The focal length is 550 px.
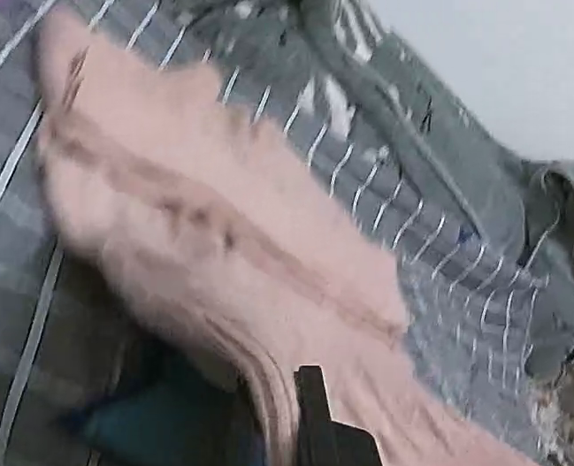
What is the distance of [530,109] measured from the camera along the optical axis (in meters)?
1.104

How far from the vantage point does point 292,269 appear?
39.8 centimetres

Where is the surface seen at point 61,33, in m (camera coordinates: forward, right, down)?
(0.337, -0.155, -0.139)

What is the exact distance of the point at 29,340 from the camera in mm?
210

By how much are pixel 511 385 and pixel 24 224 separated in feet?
2.305

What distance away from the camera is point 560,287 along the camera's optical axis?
0.839 meters

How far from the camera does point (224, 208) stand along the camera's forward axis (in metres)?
0.362

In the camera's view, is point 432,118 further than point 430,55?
No

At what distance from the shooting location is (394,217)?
0.708m

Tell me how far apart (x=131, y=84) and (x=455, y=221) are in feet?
1.717

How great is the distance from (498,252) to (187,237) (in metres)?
0.630

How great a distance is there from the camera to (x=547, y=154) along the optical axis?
116.8 cm

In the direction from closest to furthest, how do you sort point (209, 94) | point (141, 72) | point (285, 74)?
point (141, 72), point (209, 94), point (285, 74)

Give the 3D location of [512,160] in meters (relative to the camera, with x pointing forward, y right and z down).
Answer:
(1.093, 0.484, -0.157)

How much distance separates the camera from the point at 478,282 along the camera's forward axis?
77.9 centimetres

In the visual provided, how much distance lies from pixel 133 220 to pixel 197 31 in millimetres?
353

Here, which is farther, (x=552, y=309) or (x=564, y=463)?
(x=552, y=309)
